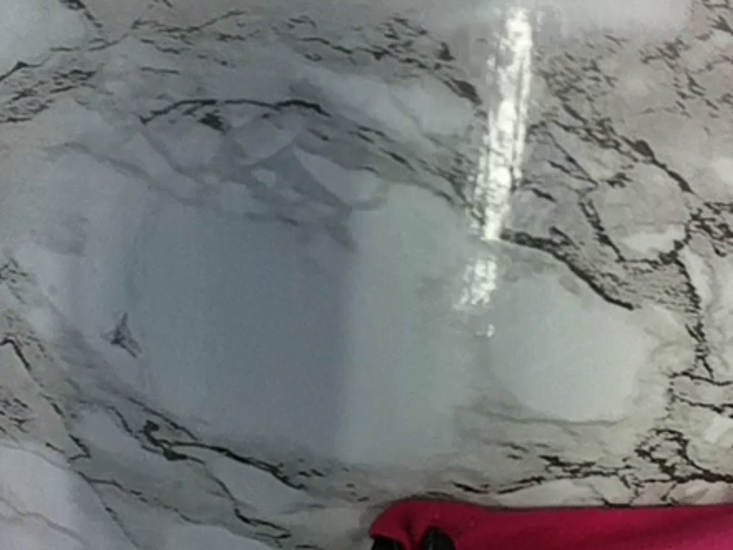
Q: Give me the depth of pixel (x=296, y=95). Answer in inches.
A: That's 3.3 in.
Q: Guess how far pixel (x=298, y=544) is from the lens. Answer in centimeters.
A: Roughly 9.9 cm.
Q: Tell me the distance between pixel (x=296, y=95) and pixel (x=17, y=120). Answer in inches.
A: Roughly 2.1 in in a straight line.
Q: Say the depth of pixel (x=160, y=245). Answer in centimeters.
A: 8.9 cm or so.
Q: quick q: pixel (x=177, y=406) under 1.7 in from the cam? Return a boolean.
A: False
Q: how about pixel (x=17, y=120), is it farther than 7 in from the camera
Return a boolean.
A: False
